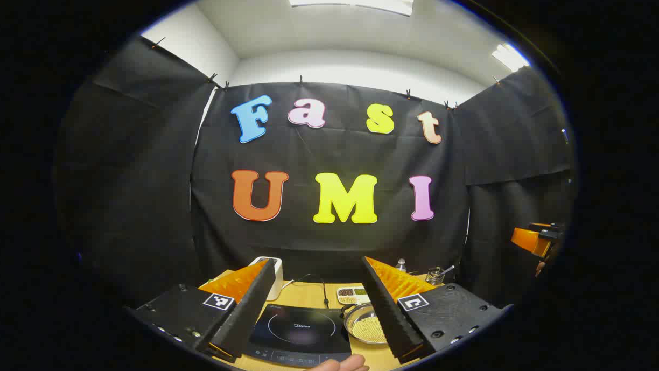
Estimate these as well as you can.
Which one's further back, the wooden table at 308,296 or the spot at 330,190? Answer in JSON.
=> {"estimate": "spot at 330,190"}
